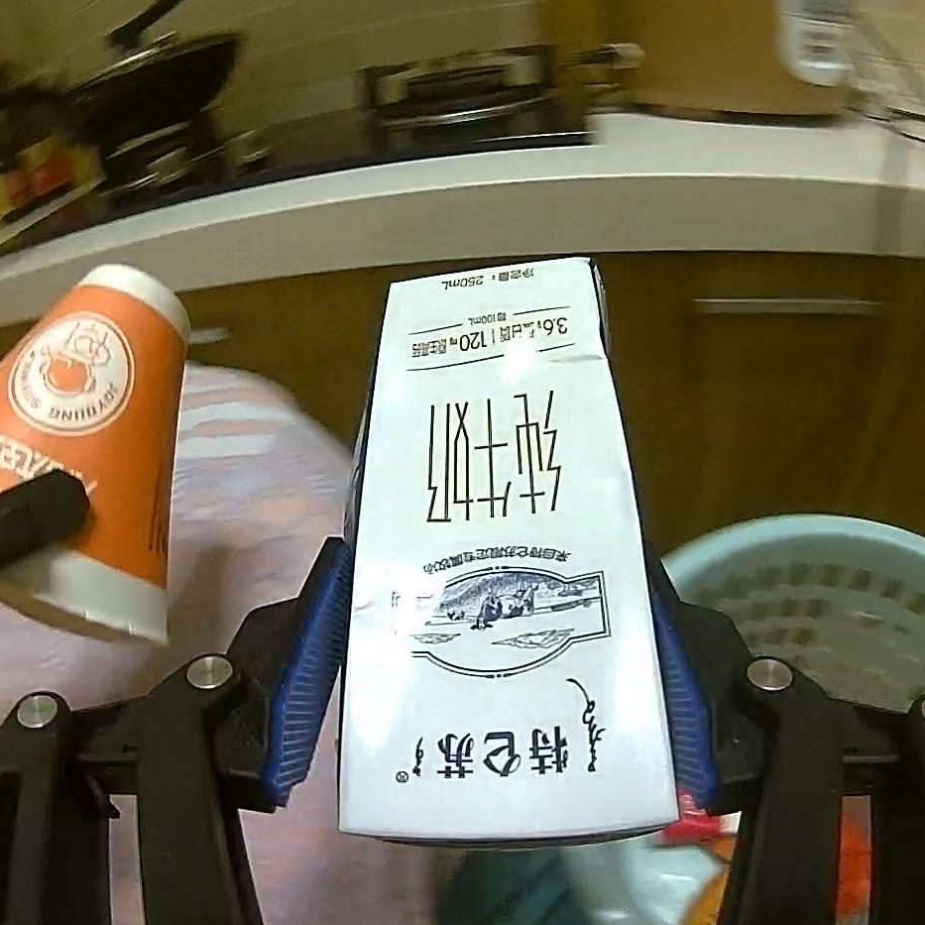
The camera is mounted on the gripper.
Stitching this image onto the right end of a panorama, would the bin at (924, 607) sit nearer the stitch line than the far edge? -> no
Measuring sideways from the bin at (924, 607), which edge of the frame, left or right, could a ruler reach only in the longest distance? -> left
